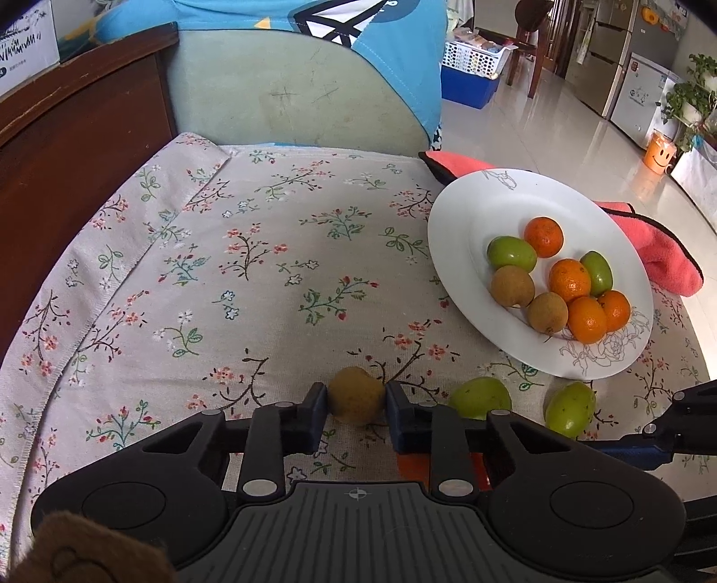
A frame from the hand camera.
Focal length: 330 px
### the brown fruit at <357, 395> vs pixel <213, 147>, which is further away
Pixel <213, 147> is more distant.

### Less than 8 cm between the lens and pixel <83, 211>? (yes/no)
No.

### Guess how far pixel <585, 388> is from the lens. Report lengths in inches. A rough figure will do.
About 6 in.

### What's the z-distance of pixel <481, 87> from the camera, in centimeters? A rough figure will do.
About 130 cm from the camera.

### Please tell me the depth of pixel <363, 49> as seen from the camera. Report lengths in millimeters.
About 256 mm.

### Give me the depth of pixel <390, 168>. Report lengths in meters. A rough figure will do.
It's 0.33 m away.

